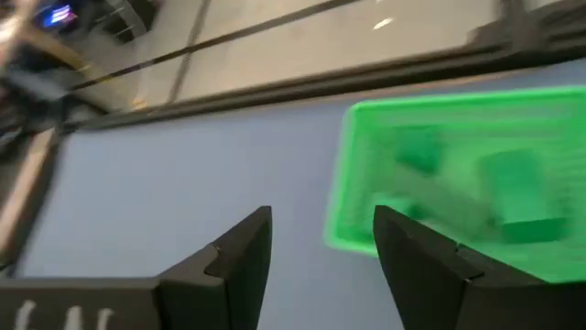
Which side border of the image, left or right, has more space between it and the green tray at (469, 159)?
Left.
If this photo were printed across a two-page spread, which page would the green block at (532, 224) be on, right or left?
Right.
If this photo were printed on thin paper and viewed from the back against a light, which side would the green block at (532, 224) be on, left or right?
Left.
